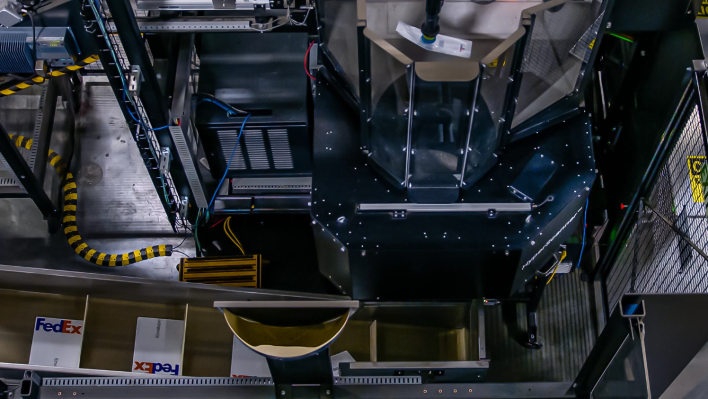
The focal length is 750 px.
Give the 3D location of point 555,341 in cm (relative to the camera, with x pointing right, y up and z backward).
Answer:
(114, -80, -425)

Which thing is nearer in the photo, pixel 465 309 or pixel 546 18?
pixel 546 18

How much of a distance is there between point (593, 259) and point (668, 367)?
1626mm

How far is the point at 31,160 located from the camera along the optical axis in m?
4.34

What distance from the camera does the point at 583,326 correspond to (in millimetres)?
4262

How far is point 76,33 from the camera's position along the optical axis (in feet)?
11.3

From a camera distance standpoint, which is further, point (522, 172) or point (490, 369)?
point (490, 369)

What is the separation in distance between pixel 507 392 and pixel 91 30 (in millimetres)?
2499

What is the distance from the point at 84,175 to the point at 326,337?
2311mm

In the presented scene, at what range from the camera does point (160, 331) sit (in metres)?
3.89

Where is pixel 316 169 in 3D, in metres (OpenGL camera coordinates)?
(-0.17, 0.13, -3.35)

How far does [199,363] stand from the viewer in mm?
3840

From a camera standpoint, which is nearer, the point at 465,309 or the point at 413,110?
the point at 413,110

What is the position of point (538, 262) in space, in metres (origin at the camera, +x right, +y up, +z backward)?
(0.88, -0.30, -3.58)

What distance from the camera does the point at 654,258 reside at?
143 inches

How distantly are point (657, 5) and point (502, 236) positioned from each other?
1.27 metres

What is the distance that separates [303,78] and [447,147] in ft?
3.65

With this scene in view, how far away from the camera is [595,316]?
4.27m

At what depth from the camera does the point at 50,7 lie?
3352mm

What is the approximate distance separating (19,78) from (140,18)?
0.65 m

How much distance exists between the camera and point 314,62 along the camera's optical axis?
3.81 metres
